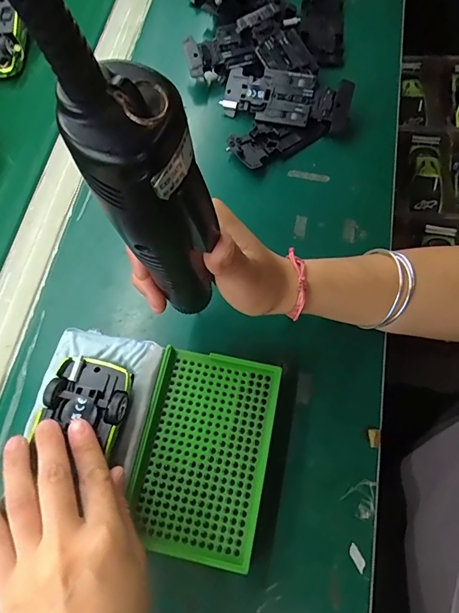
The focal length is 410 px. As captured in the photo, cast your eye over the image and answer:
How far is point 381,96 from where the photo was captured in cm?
47.1

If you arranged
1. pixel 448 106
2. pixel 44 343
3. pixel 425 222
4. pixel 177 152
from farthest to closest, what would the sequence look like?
pixel 448 106
pixel 425 222
pixel 44 343
pixel 177 152

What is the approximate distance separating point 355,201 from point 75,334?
10.91 inches

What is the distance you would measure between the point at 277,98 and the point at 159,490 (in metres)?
0.371

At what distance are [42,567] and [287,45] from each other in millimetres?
475

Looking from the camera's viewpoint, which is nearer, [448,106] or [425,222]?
[425,222]

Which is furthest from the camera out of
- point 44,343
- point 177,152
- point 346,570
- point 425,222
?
point 425,222

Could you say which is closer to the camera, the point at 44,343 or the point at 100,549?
the point at 100,549

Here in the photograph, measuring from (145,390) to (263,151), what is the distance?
253 millimetres

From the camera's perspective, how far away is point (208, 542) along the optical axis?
27.9 cm

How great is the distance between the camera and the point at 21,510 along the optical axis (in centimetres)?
22.4

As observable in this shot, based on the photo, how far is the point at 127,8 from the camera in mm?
486

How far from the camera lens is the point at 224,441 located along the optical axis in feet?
0.998

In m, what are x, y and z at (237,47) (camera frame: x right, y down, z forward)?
(0.008, -0.271, 0.429)

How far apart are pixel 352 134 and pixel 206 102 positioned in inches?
6.35

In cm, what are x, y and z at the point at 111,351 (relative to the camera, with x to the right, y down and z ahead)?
(-8.9, 3.4, 31.1)

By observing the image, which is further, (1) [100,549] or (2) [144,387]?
(2) [144,387]

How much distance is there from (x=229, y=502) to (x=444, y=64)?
72.5 cm

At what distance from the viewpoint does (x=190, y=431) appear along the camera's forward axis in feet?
1.008

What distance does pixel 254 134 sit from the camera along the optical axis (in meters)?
0.409

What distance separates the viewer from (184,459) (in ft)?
0.984

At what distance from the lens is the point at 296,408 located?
32.5cm

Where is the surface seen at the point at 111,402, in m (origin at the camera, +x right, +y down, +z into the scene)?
(-0.081, 0.065, 0.281)
